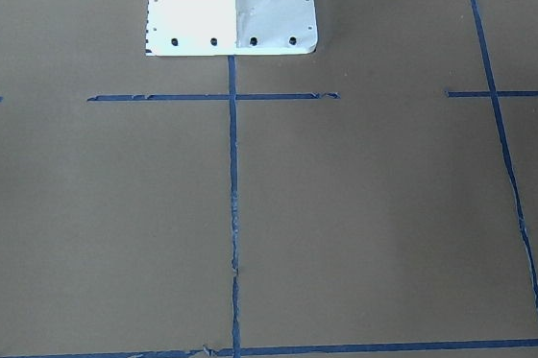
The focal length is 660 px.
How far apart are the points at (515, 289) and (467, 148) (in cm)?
22.7
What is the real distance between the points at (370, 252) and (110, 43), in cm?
52.0
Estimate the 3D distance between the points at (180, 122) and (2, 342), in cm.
39.5
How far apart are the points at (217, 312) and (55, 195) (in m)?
0.286
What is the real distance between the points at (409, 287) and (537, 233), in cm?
20.4
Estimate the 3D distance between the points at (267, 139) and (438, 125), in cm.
25.8
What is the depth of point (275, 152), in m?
0.958
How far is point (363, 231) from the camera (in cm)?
91.4
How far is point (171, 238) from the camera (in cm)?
89.1
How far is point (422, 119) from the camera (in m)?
0.995
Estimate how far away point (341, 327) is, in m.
0.852
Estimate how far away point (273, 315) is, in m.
0.854
